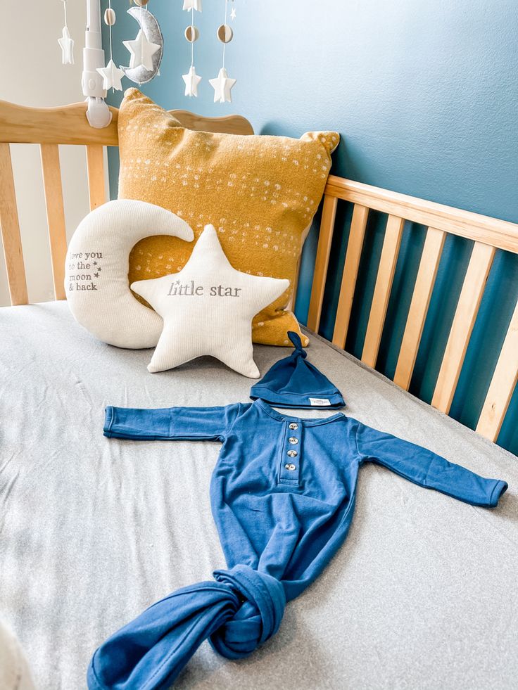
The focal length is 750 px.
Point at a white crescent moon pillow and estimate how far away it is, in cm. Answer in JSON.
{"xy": [111, 271], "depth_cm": 138.2}
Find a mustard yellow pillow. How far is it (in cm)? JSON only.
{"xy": [224, 198], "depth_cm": 140.9}
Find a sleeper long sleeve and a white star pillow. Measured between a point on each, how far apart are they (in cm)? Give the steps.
Sleeper long sleeve: at (426, 468), depth ≈ 114.7 cm
White star pillow: at (207, 309), depth ≈ 132.8 cm
Difference across the image ≈ 42.7 cm
Depth difference = 132.8 − 114.7 = 18.1 cm
Straight-line distance = √(difference across the image² + depth difference²) = √(42.7² + 18.1²) = 46.4 cm
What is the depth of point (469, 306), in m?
1.261
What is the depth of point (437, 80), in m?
1.271
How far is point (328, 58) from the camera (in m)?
1.466
